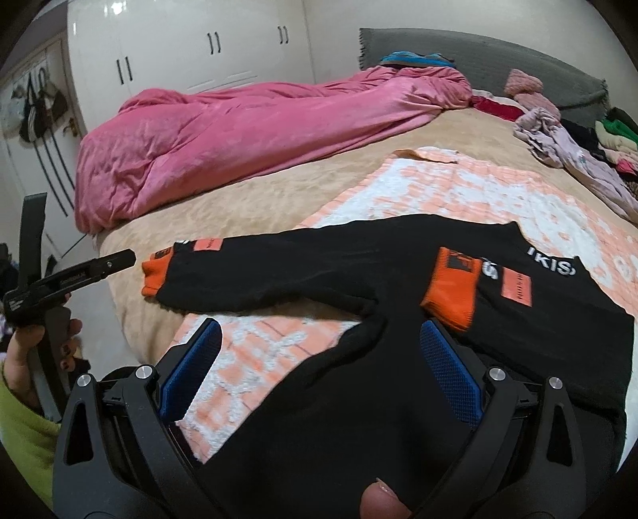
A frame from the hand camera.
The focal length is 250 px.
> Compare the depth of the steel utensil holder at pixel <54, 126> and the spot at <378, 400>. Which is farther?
No steel utensil holder visible.
